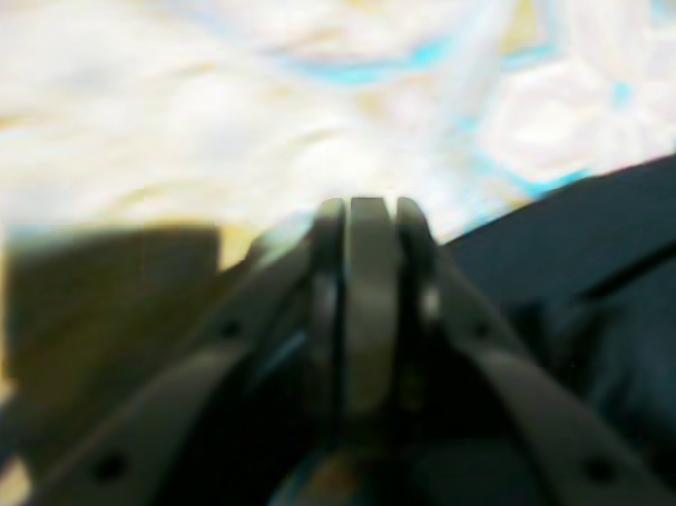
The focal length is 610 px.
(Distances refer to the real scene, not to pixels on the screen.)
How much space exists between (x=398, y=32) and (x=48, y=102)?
0.247 ft

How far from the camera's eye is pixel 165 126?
0.422 feet

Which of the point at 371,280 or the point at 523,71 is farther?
the point at 523,71

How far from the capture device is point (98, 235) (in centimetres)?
12.7

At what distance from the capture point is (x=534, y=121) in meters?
0.15

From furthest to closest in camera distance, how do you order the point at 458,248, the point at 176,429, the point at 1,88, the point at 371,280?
the point at 458,248 > the point at 1,88 > the point at 371,280 > the point at 176,429

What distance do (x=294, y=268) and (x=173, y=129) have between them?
49mm

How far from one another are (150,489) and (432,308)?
4.8 cm

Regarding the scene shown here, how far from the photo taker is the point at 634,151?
0.16m

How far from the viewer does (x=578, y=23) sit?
15.1 cm

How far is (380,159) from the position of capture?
141 mm

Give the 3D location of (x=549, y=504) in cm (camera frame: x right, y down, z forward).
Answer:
(2.2, 2.6, 6.0)

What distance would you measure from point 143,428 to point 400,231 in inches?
2.17

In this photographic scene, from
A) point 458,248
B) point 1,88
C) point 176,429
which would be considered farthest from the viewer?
point 458,248

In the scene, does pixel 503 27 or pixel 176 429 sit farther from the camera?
pixel 503 27

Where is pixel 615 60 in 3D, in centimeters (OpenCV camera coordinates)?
(7.2, -5.0, 15.5)

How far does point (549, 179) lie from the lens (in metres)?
0.15

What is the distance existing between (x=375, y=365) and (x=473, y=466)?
0.078ft

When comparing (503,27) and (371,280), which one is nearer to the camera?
(371,280)

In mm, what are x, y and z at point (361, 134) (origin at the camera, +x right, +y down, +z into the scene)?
(6, -27, 139)

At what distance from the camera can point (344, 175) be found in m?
0.14

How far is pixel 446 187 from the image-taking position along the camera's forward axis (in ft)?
0.48

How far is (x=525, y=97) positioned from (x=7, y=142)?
4.54 inches
